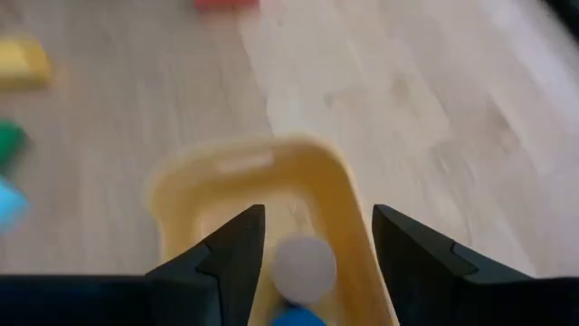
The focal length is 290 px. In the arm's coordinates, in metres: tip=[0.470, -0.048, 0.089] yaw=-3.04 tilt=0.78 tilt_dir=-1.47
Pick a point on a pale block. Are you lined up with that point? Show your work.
Pale block: pixel (303, 263)
Where the gripper would land if lowered straight down: (314, 229)
Gap right in the picture ≈ -0.006 m
Gap up in the picture ≈ -0.016 m
Picture right, in the arm's axes = (cos(yaw), sin(yaw)) = (cos(-3.04), sin(-3.04)) = (-0.995, -0.101)
Picture up, in the arm's axes = (-sin(yaw), cos(yaw)) = (0.101, -0.995)
Move = gap right × picture right + gap up × picture up = -0.006 × (-0.995, -0.101) + (-0.016) × (0.101, -0.995) = (0.004, 0.017) m
Target = tip + move = (0.470, -0.048) + (0.004, 0.017) = (0.474, -0.031) m
Length of the move = √(0.004² + 0.017²) = 0.017 m
Lined up (within 0.02 m)? 0.017 < 0.02, so yes
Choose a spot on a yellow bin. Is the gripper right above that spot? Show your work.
Yellow bin: pixel (263, 182)
Where the gripper would land if lowered straight down: (314, 229)
Gap right in the picture ≈ -0.029 m
Gap up in the picture ≈ 0.038 m
Picture right, in the arm's axes = (cos(yaw), sin(yaw)) = (cos(-3.04), sin(-3.04)) = (-0.995, -0.101)
Picture up, in the arm's axes = (-sin(yaw), cos(yaw)) = (0.101, -0.995)
Move = gap right × picture right + gap up × picture up = -0.029 × (-0.995, -0.101) + 0.038 × (0.101, -0.995) = (0.033, -0.035) m
Target = tip + move = (0.470, -0.048) + (0.033, -0.035) = (0.503, -0.083) m
Length of the move = √(0.033² + (-0.035)²) = 0.048 m
Lined up (within 0.02 m)? 0.048 ≥ 0.02, so no
